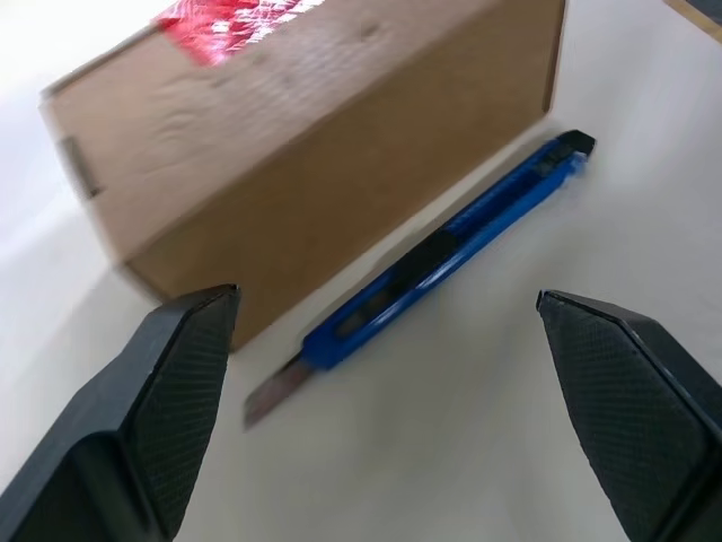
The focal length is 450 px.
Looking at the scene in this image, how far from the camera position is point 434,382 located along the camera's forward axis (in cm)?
12.2

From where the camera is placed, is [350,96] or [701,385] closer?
[701,385]

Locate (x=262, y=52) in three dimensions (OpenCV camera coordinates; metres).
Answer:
(-0.027, -0.062, 0.124)

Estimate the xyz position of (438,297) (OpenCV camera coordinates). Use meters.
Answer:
(0.025, 0.007, 0.136)

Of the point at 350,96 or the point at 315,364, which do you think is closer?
the point at 350,96

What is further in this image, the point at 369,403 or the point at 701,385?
the point at 369,403

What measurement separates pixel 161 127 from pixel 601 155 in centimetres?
13.8

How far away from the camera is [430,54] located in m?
0.11

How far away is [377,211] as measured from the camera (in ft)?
0.47

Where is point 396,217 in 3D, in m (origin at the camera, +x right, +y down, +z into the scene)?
(0.013, -0.019, 0.152)

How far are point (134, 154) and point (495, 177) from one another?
0.372 ft

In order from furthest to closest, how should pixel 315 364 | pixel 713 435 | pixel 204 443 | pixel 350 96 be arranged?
pixel 315 364 > pixel 350 96 > pixel 204 443 > pixel 713 435

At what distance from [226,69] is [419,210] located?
0.07 meters

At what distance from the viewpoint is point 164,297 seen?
10.9 cm

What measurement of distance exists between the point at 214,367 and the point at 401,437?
55 mm

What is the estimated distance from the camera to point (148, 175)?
0.11m

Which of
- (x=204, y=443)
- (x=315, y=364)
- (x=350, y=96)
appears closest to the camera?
(x=204, y=443)

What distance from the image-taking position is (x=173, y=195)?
100mm

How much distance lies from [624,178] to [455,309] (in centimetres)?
7.1

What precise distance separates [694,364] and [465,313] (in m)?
0.07

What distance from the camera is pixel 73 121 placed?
0.13 m

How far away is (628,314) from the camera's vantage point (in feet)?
0.25

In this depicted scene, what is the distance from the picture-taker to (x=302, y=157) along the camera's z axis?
0.344ft
